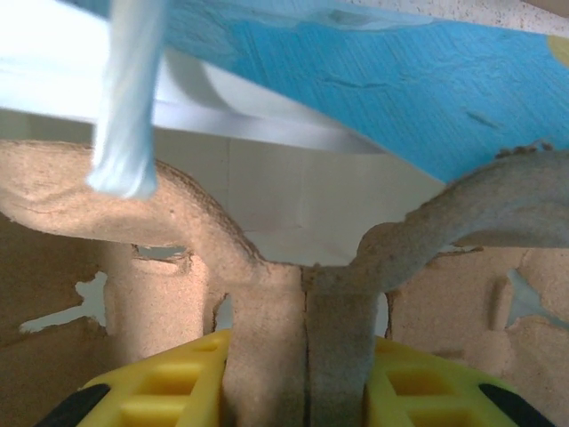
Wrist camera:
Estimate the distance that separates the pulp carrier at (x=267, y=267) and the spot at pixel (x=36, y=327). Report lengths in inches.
roughly 3.4 in
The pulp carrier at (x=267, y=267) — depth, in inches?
roughly 2.3 in
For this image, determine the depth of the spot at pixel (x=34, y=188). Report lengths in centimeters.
roughly 6.7 cm
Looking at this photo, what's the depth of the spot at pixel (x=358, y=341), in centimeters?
roughly 6.3 cm
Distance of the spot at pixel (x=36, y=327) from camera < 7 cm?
no
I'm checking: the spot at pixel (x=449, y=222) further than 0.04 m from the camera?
yes
